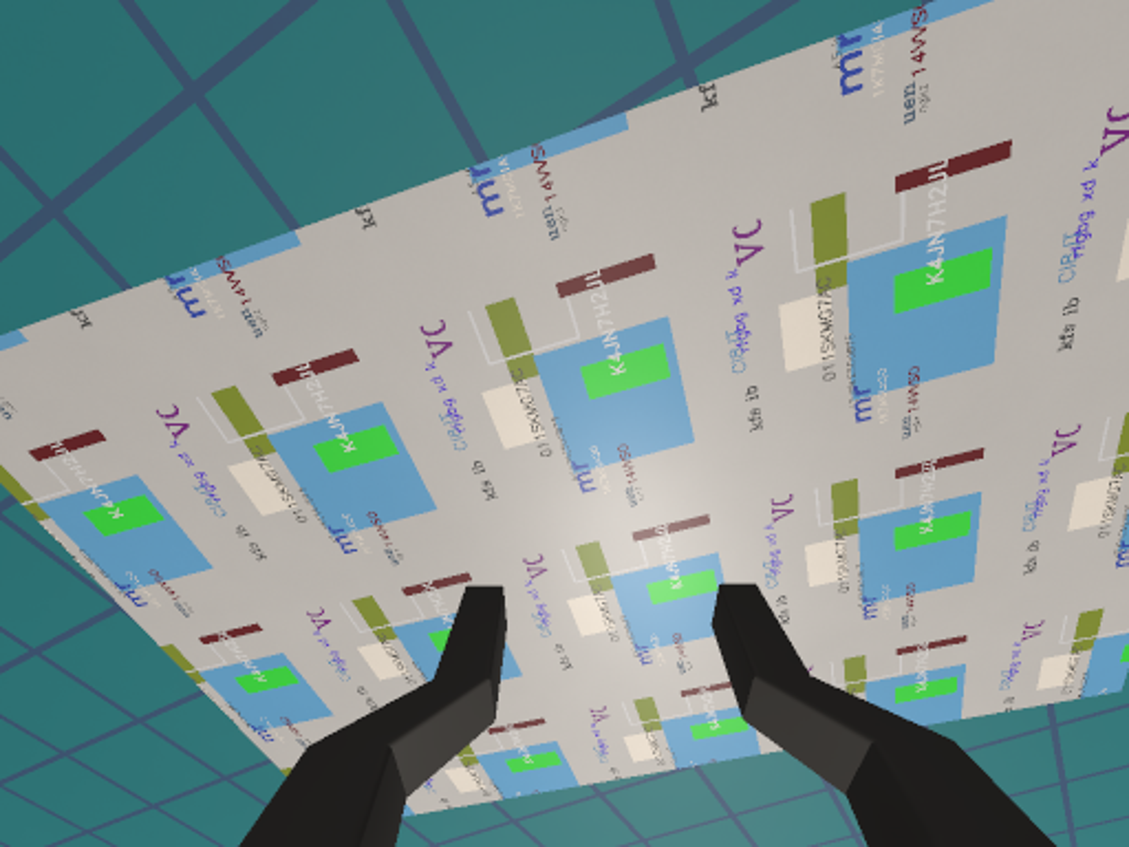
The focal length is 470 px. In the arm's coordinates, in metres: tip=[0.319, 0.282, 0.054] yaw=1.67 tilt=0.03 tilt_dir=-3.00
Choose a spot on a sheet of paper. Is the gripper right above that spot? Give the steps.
Sheet of paper: pixel (642, 413)
Where the gripper would land: (602, 537)
Error right in the image ≈ 0.009 m
Error up in the image ≈ 0.038 m
Image right, in the arm's axes = (cos(yaw), sin(yaw)) = (cos(1.67), sin(1.67)) = (-0.099, 0.995)
Image up, in the arm's axes = (-sin(yaw), cos(yaw)) = (-0.995, -0.099)
Move = error right × image right + error up × image up = 0.009 × (-0.099, 0.995) + 0.038 × (-0.995, -0.099) = (-0.039, 0.005) m
Target = tip + move = (0.319, 0.282) + (-0.039, 0.005) = (0.280, 0.287) m
Length of the move = √((-0.039)² + 0.005²) = 0.039 m
Lined up (within 0.02 m)? 0.039 ≥ 0.02, so no
